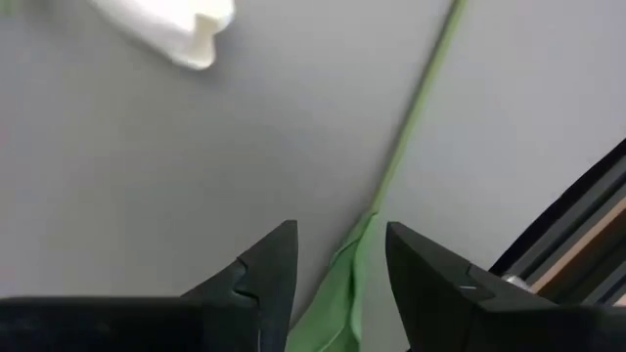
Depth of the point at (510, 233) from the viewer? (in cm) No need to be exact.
16

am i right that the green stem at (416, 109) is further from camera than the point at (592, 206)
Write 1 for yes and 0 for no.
0

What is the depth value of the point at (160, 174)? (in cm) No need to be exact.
12

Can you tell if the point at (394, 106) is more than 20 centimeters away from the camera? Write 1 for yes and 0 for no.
0

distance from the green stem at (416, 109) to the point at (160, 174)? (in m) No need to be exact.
0.11

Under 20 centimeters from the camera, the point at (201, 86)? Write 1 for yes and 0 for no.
1

